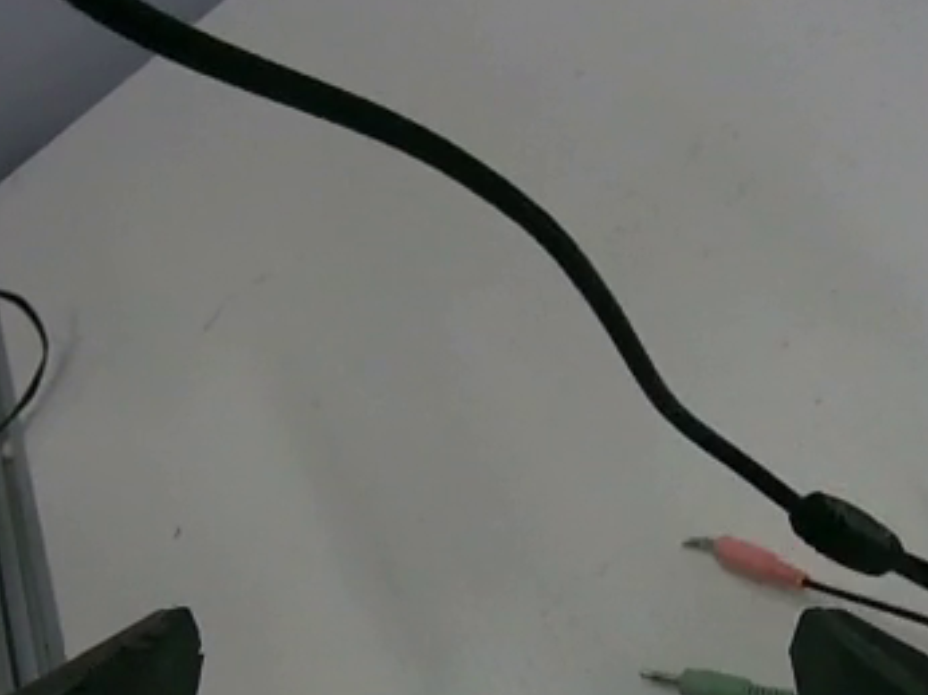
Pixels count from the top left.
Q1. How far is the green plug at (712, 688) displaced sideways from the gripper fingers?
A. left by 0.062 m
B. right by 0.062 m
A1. B.

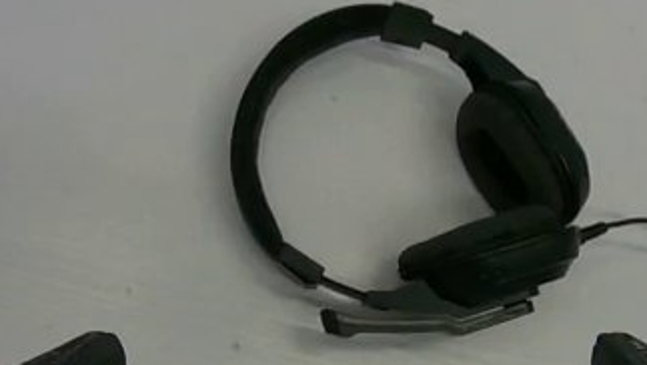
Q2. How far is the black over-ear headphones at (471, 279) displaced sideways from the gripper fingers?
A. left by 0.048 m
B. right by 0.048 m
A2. B.

